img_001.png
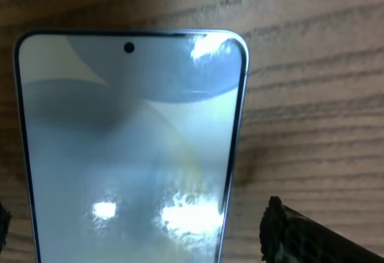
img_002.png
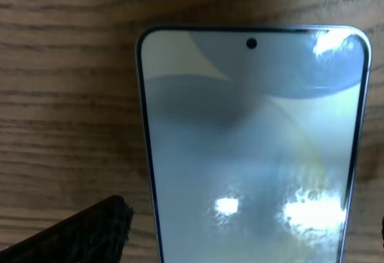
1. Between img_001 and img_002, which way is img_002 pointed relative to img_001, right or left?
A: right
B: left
B: left
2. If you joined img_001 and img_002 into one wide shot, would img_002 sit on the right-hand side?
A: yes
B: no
B: no
